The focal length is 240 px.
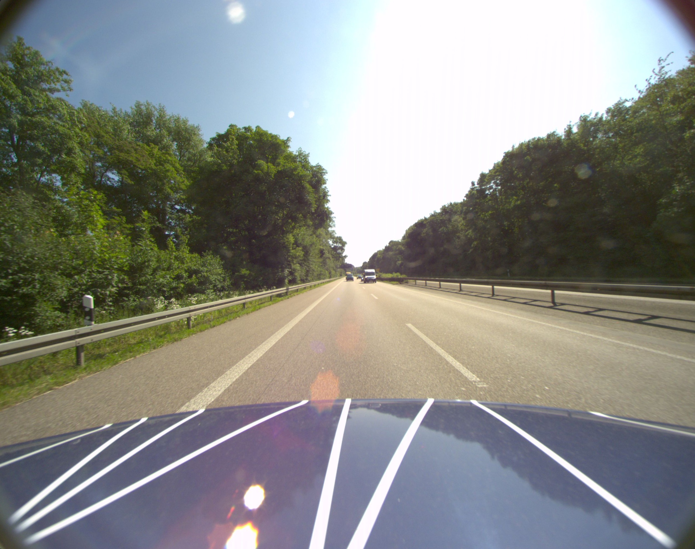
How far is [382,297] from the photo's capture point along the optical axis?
1667 cm

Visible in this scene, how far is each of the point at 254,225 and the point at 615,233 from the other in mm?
31996

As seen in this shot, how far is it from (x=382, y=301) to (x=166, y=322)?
34.1ft

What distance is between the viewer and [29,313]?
16.4ft

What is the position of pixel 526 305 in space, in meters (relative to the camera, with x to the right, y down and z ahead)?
(7.49, 1.19, 10.27)

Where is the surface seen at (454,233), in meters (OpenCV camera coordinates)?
(23.07, -9.65, 53.48)

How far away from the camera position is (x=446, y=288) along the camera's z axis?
20772 millimetres

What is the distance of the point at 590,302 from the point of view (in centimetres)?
921

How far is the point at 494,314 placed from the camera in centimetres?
893

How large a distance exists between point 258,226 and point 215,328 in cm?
1402

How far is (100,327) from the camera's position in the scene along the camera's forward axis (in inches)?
219

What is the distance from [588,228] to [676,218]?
7.72 metres

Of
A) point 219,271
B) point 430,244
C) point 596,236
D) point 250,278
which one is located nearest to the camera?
point 219,271

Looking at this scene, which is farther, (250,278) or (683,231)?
(683,231)

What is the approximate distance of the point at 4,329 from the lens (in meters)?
4.78

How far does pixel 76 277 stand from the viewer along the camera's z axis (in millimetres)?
6388

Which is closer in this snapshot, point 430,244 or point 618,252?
point 618,252

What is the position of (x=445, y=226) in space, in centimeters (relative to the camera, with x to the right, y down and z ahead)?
(2227, -1169, 5641)

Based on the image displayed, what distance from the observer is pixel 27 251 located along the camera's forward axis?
188 inches

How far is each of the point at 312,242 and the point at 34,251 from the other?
1184 inches

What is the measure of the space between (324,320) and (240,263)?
933cm

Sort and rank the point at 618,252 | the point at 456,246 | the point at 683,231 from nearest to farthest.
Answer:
the point at 683,231
the point at 618,252
the point at 456,246

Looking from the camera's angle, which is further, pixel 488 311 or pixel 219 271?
pixel 219 271
